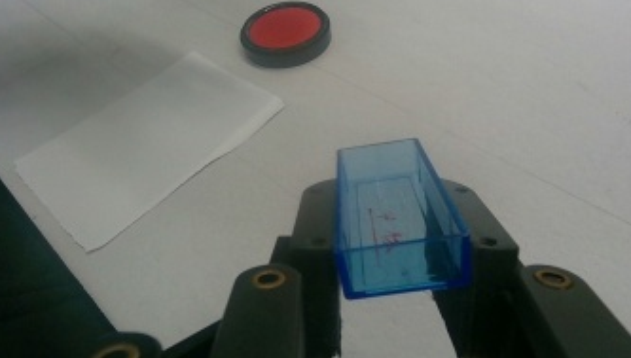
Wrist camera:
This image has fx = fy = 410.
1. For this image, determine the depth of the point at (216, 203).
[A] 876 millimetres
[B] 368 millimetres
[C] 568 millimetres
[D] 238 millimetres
D
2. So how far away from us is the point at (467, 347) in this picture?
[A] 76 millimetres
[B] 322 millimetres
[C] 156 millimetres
A
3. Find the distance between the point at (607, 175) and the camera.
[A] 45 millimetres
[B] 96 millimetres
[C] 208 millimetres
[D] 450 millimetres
C
